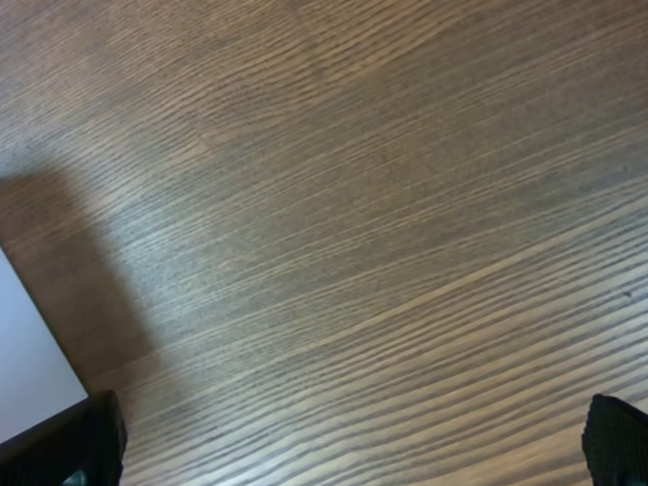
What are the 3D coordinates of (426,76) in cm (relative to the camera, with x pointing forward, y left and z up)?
(23.7, -5.3, 8.6)

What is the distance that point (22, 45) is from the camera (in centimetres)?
27.0

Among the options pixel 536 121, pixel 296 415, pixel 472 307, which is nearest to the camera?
pixel 536 121

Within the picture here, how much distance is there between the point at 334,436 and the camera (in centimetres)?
27.7

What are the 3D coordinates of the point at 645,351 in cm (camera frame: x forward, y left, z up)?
(24.0, -17.6, -6.0)

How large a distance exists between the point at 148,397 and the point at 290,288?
0.378 ft

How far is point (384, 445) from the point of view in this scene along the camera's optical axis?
27.3cm

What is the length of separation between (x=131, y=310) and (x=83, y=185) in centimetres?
7.7

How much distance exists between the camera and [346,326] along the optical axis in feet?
0.870

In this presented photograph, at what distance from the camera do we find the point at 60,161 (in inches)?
10.91

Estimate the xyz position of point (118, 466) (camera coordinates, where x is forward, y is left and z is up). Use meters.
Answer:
(0.097, 0.042, -0.045)

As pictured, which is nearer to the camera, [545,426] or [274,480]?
[545,426]

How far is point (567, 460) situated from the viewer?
0.257m

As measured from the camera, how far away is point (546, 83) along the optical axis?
228 mm

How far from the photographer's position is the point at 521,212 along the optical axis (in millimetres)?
240

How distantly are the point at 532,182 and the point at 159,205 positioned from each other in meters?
0.206

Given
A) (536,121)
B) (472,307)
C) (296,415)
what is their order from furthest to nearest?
(296,415) > (472,307) > (536,121)

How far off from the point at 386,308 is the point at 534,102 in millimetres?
134

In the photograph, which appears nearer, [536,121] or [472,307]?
[536,121]

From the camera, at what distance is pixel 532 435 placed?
258mm

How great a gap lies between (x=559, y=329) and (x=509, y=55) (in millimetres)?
148

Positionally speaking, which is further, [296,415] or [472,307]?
[296,415]

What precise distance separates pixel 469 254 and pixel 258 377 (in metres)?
0.142
